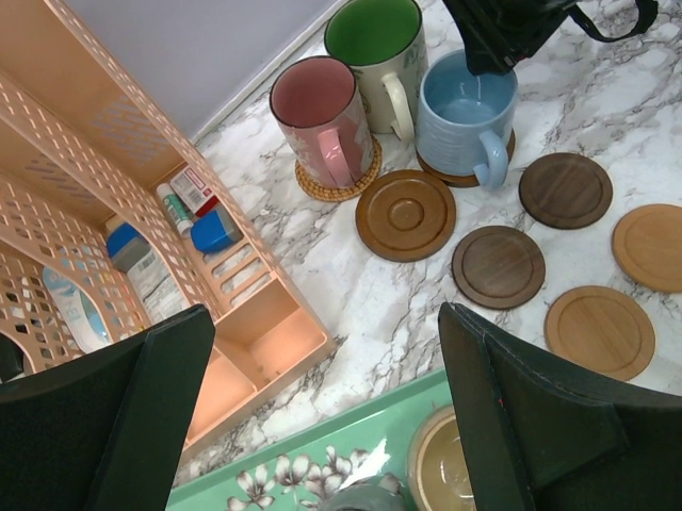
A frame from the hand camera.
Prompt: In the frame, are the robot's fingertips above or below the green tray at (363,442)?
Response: above

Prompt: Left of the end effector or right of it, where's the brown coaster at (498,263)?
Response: right

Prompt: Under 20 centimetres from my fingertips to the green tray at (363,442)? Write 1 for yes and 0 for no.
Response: 0

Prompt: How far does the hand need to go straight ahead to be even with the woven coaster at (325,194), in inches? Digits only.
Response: 11.6

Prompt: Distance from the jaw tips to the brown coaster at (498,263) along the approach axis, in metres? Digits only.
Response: 0.184

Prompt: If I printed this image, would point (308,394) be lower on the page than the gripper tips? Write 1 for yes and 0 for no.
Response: 1

